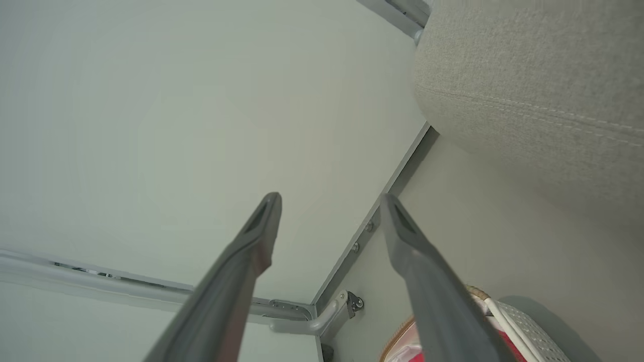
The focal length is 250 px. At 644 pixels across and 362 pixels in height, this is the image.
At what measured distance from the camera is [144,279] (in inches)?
30.19

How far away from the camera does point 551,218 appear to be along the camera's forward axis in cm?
41.7

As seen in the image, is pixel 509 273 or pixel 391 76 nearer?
pixel 509 273

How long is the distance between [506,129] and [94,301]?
93.0cm

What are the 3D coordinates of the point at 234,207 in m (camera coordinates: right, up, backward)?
(-0.256, -0.082, -0.722)

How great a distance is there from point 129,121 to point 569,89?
0.743 metres

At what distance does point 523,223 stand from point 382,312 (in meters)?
0.448

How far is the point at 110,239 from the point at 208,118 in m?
0.464

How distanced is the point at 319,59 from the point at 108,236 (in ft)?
2.472

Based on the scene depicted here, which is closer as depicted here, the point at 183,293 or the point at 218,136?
the point at 218,136

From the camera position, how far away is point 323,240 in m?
0.832

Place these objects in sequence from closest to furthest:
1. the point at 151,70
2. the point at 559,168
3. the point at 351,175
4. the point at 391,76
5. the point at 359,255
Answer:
the point at 559,168, the point at 151,70, the point at 391,76, the point at 351,175, the point at 359,255

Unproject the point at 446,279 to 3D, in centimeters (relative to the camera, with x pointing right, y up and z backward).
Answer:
(3.5, -2.7, -6.7)

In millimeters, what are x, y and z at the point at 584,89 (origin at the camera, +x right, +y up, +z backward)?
(169, 58, -149)

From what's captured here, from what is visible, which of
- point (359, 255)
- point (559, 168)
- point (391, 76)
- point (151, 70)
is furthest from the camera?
point (359, 255)

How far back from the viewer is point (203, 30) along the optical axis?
52.0 cm

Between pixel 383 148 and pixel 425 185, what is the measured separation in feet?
0.550

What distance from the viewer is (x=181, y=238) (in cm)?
73.1

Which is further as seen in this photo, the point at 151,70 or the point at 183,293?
the point at 183,293

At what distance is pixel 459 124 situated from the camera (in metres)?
0.294

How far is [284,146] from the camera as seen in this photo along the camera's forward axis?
2.185ft

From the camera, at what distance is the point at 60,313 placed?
0.554 m

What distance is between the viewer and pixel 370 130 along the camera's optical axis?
26.89 inches
